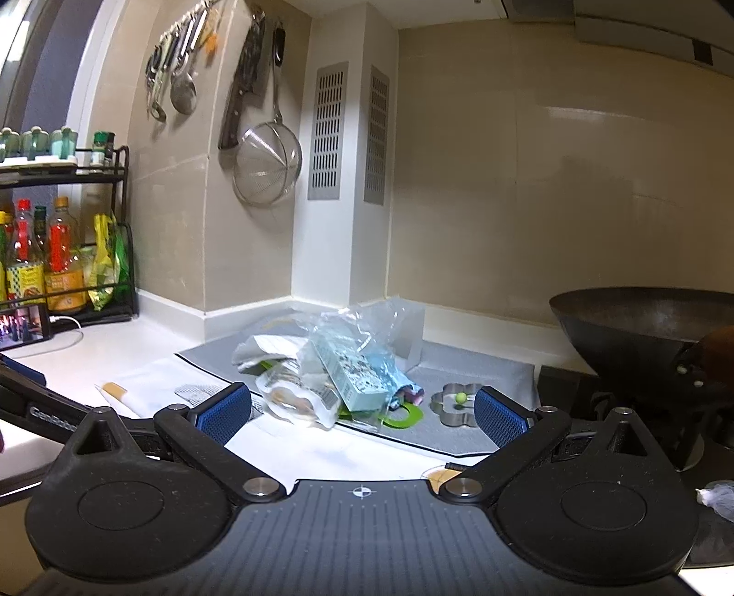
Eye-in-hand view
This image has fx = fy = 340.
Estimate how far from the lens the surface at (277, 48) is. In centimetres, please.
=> 52.9
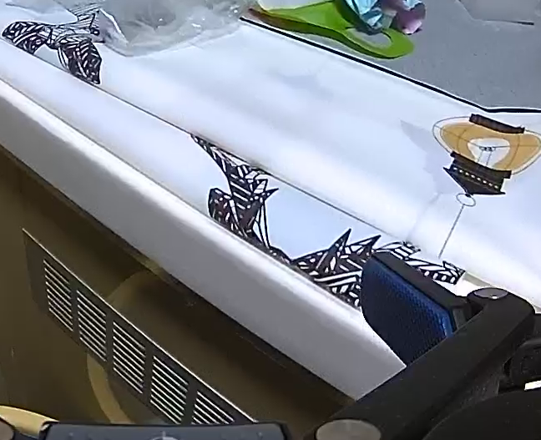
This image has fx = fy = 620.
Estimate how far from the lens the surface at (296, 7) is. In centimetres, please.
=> 43.8
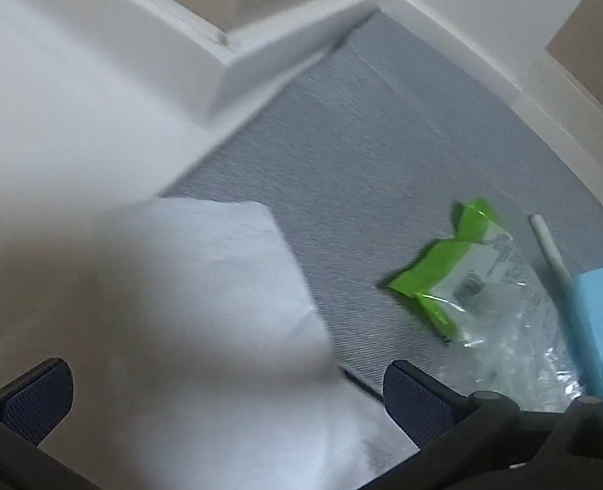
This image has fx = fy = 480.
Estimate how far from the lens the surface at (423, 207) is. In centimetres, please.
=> 29.4
